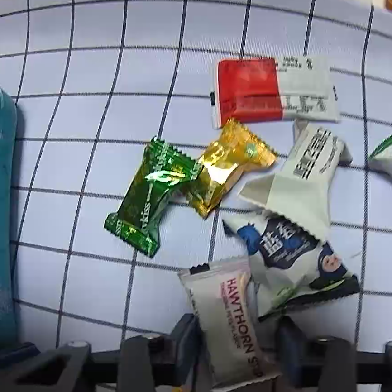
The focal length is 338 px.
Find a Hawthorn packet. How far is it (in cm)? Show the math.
Pixel: (227, 322)
Endpoints: (212, 262), (247, 384)
Size in the image = √((247 − 212)² + (384 − 262)²) = 127 px
Physical size ≈ 6.3 cm
Distance = focal length × physical size / size in the image = 338 × 6.3 / 127 = 16.8 cm
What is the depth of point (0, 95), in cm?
16.4
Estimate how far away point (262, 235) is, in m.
0.16
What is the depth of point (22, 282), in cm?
17.5
